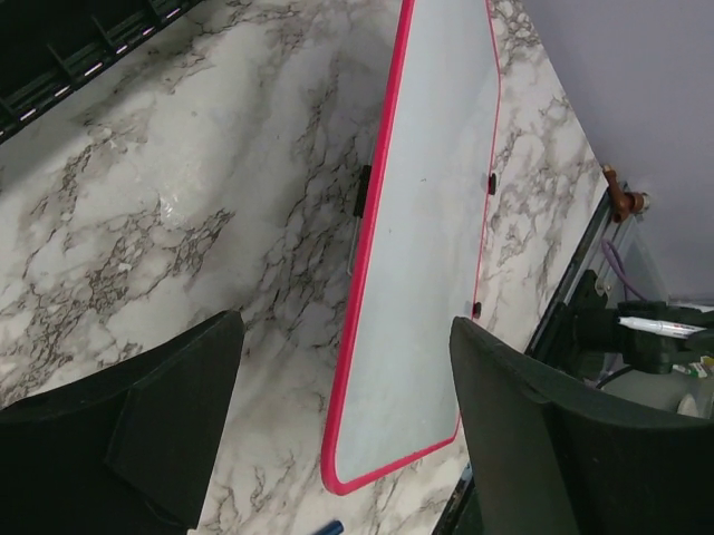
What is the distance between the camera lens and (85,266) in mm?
289

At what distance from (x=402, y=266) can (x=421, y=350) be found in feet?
0.258

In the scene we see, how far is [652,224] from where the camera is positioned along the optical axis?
794mm

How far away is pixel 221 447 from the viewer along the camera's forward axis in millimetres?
334

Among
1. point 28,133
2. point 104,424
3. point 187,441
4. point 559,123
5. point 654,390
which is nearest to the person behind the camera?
point 104,424

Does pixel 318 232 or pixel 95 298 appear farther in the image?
pixel 318 232

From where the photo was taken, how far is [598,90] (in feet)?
2.250

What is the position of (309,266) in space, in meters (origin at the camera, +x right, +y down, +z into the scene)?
(-0.045, -0.005, 0.391)

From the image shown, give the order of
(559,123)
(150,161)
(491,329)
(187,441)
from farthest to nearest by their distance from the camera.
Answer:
(559,123)
(491,329)
(150,161)
(187,441)

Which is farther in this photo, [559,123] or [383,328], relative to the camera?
[559,123]

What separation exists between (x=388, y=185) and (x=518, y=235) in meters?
0.405

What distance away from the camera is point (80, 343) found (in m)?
0.285

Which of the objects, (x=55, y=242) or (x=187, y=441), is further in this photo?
(x=55, y=242)

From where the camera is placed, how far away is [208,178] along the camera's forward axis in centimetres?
34.2

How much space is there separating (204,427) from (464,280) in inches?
13.17

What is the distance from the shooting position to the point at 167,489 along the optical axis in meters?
0.098

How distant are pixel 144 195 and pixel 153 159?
28 mm

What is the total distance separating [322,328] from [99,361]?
0.576ft

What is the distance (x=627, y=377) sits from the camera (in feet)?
2.381

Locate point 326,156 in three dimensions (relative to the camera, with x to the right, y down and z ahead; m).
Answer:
(-0.031, -0.109, 0.409)

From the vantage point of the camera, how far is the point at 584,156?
2.301 ft

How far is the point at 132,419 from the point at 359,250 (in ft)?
0.460

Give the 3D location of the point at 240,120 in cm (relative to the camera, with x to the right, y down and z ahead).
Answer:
(-9.9, -12.6, 36.1)
